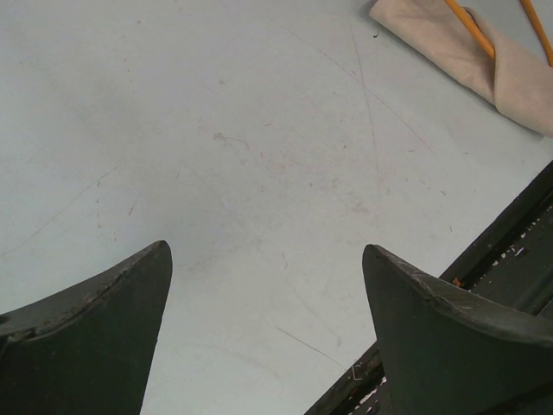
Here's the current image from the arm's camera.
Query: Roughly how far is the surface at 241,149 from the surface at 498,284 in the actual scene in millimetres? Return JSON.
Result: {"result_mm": 303}
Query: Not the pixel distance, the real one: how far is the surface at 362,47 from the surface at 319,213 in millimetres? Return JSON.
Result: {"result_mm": 224}
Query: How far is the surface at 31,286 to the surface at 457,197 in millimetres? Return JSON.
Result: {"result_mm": 449}
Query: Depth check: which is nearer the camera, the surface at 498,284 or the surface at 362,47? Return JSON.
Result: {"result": "surface at 498,284"}
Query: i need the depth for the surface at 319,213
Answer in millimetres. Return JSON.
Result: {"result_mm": 393}
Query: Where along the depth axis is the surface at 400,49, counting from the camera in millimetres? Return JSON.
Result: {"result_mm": 462}
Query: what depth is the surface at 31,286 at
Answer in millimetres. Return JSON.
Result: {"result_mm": 353}
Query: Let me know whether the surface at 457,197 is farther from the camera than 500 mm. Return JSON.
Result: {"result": false}
